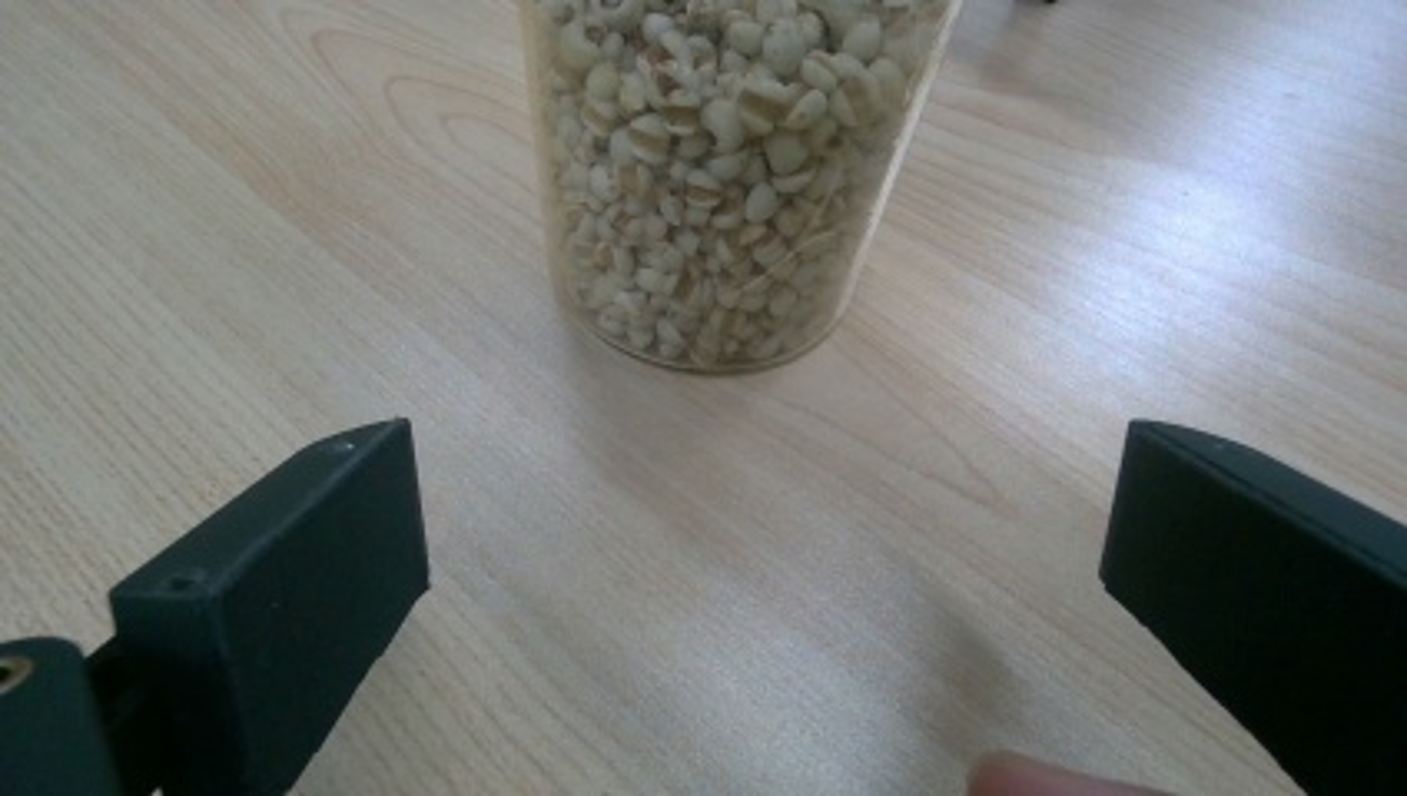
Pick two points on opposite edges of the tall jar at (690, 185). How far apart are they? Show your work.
Real size ≈ 6.2 cm
Opposite edges: (542, 185), (887, 185)
Size in the image = 887 - 542 = 345 px
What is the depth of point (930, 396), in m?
0.15
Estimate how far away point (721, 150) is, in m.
0.11
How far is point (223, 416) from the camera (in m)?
0.14
